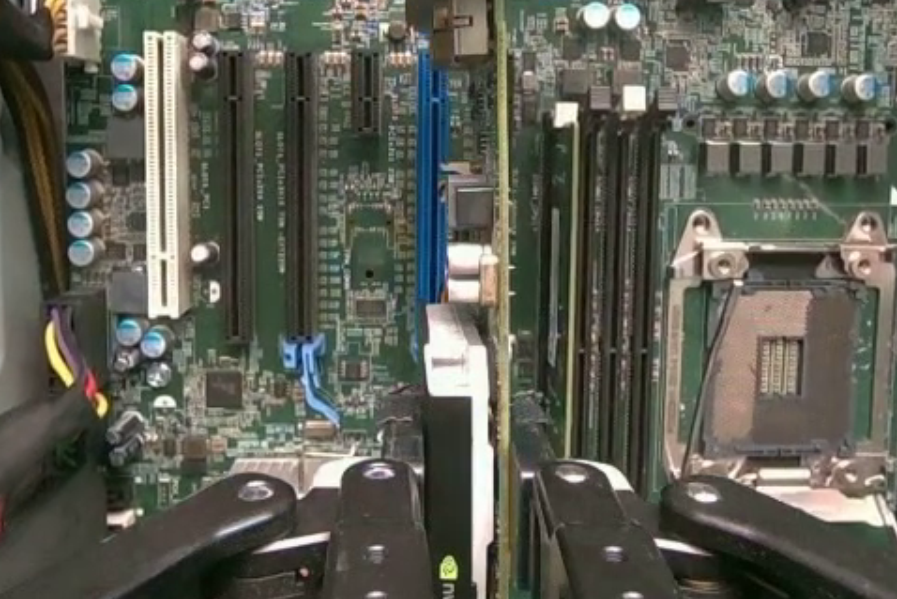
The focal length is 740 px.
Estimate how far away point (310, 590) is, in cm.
9.6
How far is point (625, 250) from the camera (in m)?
0.24
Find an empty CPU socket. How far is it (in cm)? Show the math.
Pixel: (779, 376)
Opposite edges: (665, 339), (890, 344)
Apparent span = sqrt((890 - 665)**2 + (344 - 339)**2) = 225 px
True span ~ 7.7 cm
Depth = focal length * true span / apparent span = 740 * 7.7 / 225 = 25.3 cm
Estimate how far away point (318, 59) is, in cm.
23.0
